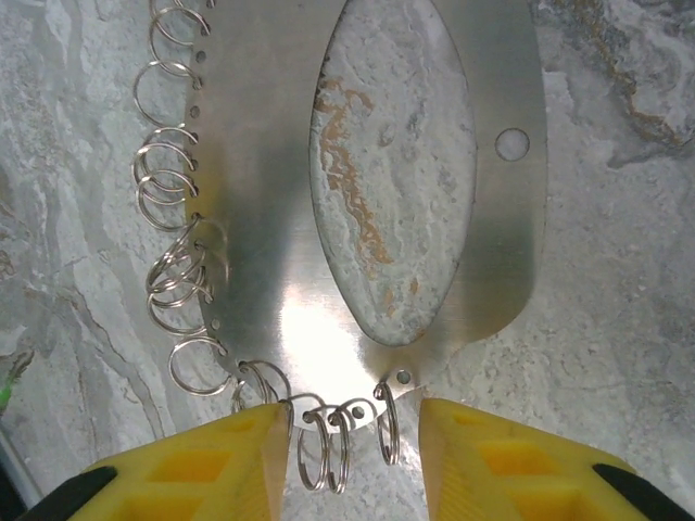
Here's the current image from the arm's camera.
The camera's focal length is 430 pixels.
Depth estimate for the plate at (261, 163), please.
14.7 centimeters

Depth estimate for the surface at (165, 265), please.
16.2 centimeters

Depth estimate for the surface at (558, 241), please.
11.6 centimeters

